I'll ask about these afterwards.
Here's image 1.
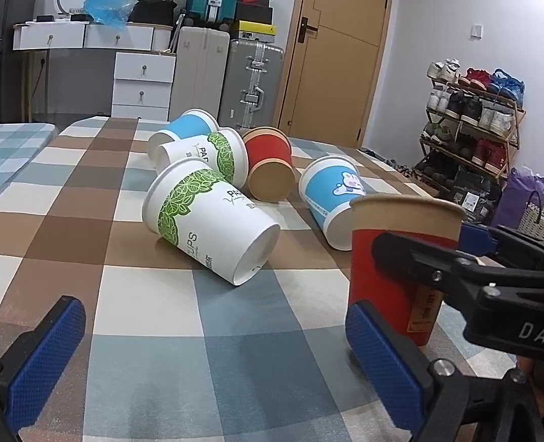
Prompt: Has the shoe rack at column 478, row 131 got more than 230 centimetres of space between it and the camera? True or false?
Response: false

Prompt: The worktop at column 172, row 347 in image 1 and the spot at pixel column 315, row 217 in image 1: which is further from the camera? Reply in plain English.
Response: Of the worktop at column 172, row 347 in image 1 and the spot at pixel column 315, row 217 in image 1, the camera is farther from the spot at pixel column 315, row 217 in image 1.

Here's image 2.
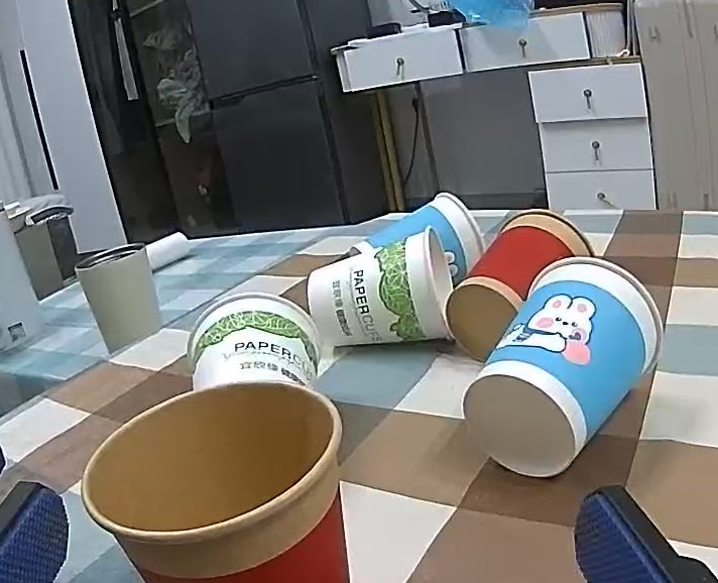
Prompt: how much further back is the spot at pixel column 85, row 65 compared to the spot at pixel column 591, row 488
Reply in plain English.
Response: The camera's distance to the spot at pixel column 85, row 65 is greater than its distance to the spot at pixel column 591, row 488 by 251.8 centimetres.

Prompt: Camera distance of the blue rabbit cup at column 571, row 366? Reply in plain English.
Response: The estimated depth of the blue rabbit cup at column 571, row 366 from the camera is 22.9 centimetres.

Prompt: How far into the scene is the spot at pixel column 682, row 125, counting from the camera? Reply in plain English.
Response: Seen from the camera, the spot at pixel column 682, row 125 lies at a depth of 156.3 centimetres.

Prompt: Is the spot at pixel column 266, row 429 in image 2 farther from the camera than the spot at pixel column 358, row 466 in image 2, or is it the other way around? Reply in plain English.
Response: Between the spot at pixel column 266, row 429 in image 2 and the spot at pixel column 358, row 466 in image 2, the object deeper in the scene is the spot at pixel column 358, row 466 in image 2.

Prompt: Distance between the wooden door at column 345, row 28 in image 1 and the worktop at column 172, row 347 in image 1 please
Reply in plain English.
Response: The Euclidean distance from the wooden door at column 345, row 28 in image 1 to the worktop at column 172, row 347 in image 1 measures 296.7 centimetres.

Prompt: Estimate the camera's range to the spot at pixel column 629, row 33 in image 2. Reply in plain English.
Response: Looking through the camera, the spot at pixel column 629, row 33 in image 2 is about 160.6 centimetres away.

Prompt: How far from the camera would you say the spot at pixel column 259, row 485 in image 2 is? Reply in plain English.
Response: The image puts the spot at pixel column 259, row 485 in image 2 at a depth of 18.6 centimetres.

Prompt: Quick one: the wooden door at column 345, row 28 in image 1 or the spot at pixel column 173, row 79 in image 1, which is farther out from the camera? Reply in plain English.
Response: For the spot at pixel column 173, row 79 in image 1 versus the wooden door at column 345, row 28 in image 1, the deeper object is the wooden door at column 345, row 28 in image 1.

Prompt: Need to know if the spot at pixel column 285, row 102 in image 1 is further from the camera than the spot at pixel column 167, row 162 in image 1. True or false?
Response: true

